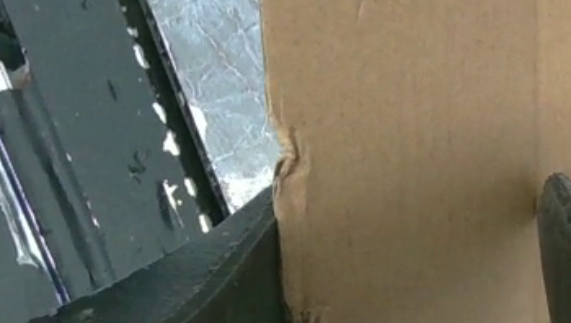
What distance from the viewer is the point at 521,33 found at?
0.136m

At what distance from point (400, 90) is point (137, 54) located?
154 millimetres

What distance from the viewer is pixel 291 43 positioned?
12.3 cm

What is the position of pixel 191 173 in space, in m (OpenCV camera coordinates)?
(-0.033, 0.004, 0.271)

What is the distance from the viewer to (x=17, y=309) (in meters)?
0.288

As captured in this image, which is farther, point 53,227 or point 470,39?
point 53,227

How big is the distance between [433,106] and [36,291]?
200mm

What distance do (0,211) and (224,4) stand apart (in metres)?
0.110

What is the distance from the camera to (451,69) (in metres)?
0.133

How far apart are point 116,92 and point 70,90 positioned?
0.052 feet

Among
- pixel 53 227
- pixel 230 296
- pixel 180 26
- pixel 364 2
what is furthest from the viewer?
pixel 53 227

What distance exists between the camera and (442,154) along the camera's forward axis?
0.446 ft

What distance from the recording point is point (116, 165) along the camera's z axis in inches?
10.77

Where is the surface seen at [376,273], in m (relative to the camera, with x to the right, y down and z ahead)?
(0.018, 0.021, 0.136)

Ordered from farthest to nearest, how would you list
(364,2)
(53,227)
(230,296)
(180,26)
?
(53,227)
(180,26)
(364,2)
(230,296)

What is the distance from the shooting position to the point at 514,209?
143 millimetres

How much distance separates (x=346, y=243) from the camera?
0.434 ft

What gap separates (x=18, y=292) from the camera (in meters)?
0.287

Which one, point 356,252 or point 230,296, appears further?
point 356,252

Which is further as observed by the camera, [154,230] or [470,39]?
[154,230]

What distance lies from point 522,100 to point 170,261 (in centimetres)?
7.8

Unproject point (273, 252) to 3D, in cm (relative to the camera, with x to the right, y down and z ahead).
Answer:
(-0.1, 1.5, 11.9)
